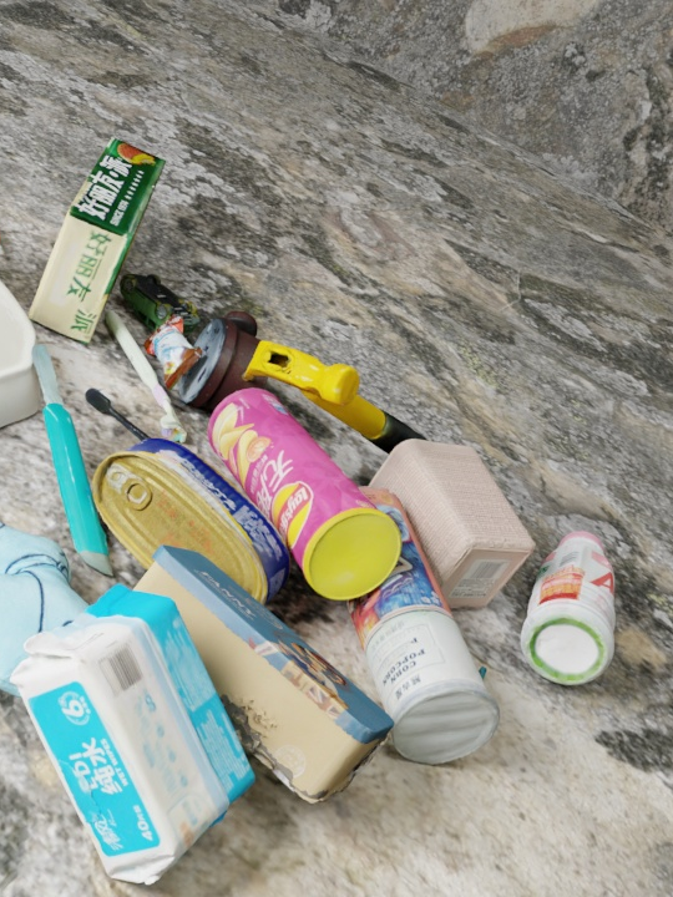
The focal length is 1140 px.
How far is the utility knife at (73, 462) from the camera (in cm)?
83.0
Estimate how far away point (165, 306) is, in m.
1.084
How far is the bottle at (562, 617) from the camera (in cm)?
94.7
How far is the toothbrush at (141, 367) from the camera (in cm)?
100.7
